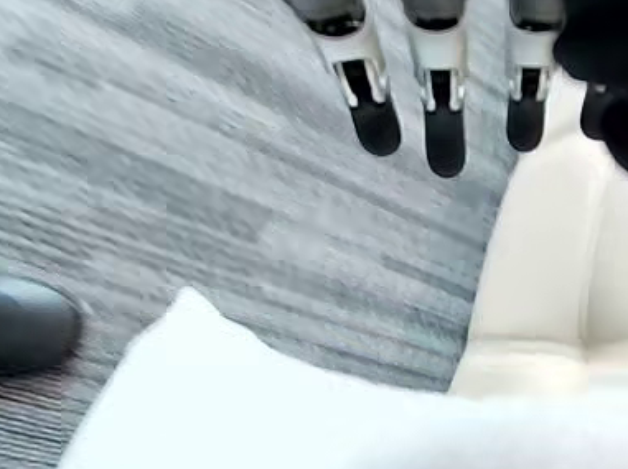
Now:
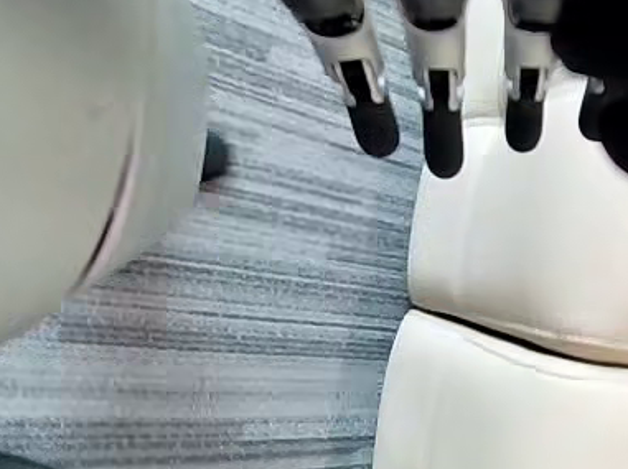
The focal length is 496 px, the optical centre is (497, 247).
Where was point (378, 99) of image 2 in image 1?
on the gripper
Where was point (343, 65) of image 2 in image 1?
on the gripper
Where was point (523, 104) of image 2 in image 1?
on the gripper
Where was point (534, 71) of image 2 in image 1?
on the gripper
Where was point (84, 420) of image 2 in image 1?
out of view
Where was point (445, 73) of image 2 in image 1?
on the gripper
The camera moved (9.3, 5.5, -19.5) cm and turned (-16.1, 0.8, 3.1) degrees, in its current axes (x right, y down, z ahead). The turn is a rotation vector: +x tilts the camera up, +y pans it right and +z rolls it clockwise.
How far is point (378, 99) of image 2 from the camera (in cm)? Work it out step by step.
Match in image 1: it moves with the camera, so can't triangulate
Depth by eye ≈ 14.4 cm
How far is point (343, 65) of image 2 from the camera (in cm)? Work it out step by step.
Match in image 1: it moves with the camera, so can't triangulate
Depth by eye ≈ 12.9 cm
